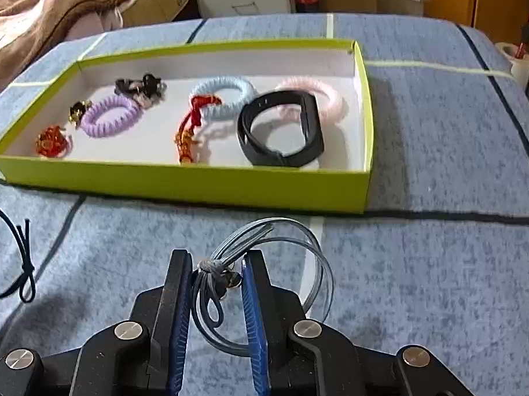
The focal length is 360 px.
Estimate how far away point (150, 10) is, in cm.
112.5
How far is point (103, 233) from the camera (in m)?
0.208
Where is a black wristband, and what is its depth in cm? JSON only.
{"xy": [256, 151], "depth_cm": 21.1}
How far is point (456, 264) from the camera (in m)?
0.145
